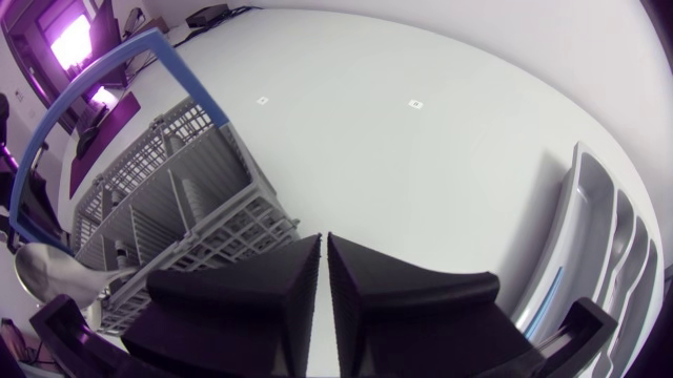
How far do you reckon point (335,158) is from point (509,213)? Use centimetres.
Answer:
21.1 centimetres
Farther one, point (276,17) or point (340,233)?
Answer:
point (276,17)
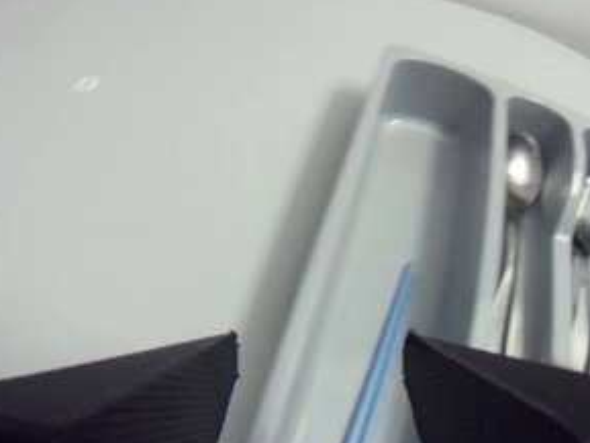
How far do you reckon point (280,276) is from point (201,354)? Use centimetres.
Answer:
17.8 centimetres
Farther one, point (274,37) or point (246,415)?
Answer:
point (274,37)
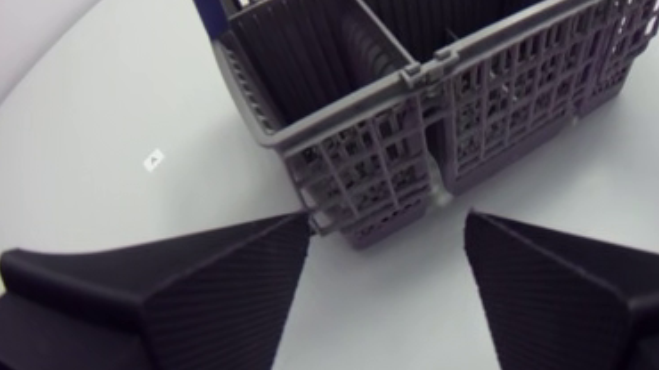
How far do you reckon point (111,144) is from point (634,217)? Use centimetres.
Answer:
39.8 centimetres
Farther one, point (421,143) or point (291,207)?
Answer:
point (291,207)
